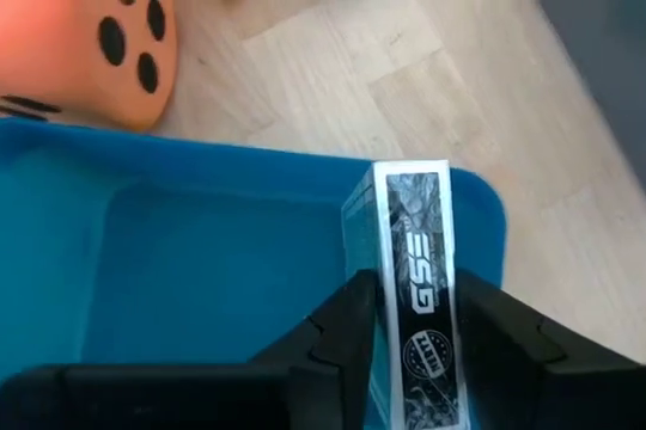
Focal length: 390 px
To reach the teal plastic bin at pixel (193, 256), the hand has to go left.
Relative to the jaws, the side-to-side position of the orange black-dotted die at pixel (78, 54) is 4.3 inches to the left.
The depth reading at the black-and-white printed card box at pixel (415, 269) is 3.7 inches.
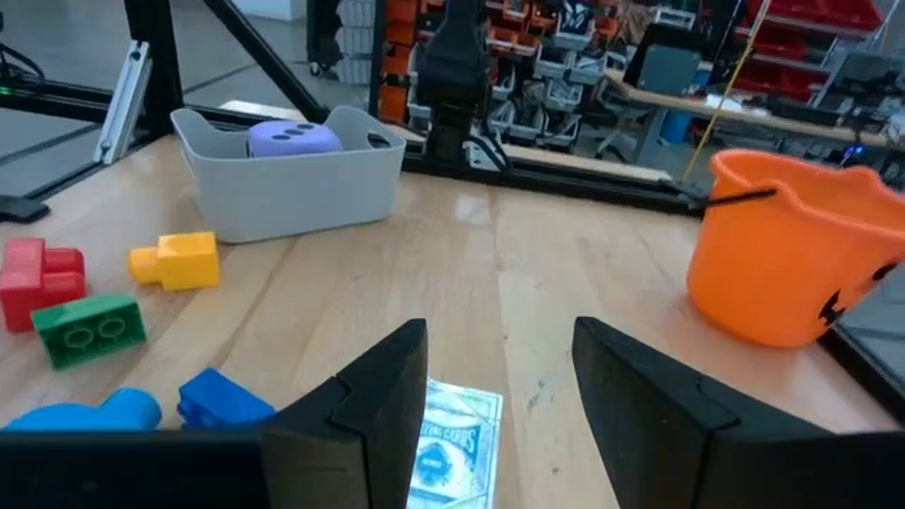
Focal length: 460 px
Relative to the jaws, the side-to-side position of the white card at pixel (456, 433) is 0.4 inches to the left.
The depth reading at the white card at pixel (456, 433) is 9.9 inches.
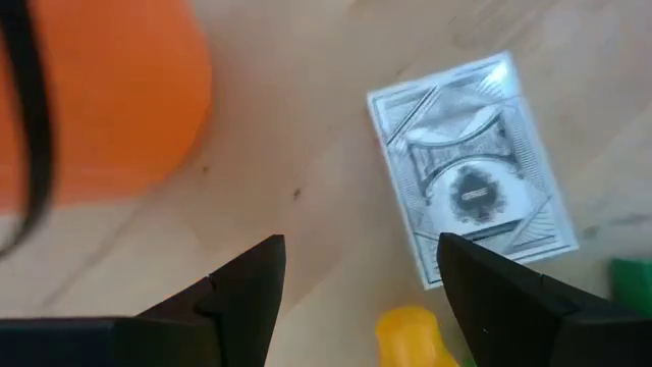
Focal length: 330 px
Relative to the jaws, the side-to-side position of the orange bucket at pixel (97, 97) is 3.1 inches to the left.
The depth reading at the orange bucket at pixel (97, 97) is 3.8 inches.
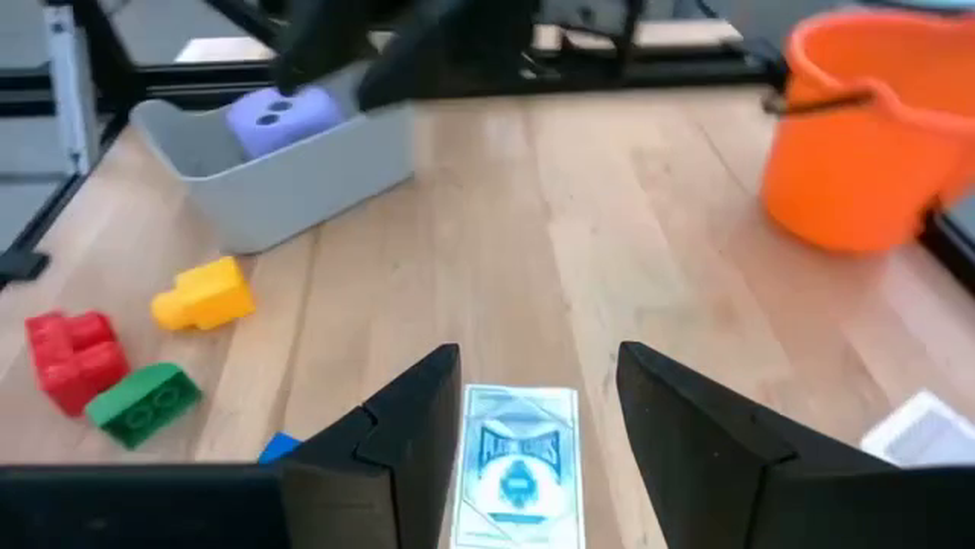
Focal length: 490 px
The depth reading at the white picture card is 10.4 inches.
